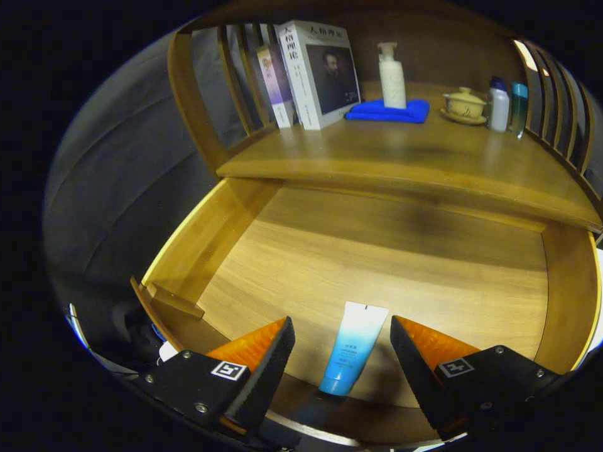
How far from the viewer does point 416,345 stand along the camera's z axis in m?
0.08

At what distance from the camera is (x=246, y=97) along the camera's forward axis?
11.21 inches

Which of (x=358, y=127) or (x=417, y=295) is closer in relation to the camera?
(x=417, y=295)

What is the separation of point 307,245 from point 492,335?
0.892 ft

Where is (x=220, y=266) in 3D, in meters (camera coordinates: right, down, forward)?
(-0.130, 0.070, 0.303)

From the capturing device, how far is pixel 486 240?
189 millimetres

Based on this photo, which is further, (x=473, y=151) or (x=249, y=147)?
(x=249, y=147)

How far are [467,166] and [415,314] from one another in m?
0.18

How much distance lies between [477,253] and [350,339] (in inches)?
7.74

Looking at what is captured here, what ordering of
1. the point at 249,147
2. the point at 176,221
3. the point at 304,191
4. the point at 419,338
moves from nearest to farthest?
the point at 419,338 → the point at 249,147 → the point at 304,191 → the point at 176,221

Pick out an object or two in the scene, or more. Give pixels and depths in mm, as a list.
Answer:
- countertop (409, 157): 175 mm
- tube (351, 349): 153 mm
- open drawer (371, 263): 231 mm

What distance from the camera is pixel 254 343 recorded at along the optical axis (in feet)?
0.34

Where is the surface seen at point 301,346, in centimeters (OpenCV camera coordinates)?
(-0.7, 14.8, 18.8)

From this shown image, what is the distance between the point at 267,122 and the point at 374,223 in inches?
11.46

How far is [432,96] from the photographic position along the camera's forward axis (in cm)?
28.5

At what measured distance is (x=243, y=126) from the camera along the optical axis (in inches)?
12.24

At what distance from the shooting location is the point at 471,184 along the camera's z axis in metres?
0.13

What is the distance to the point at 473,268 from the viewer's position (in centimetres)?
17.6
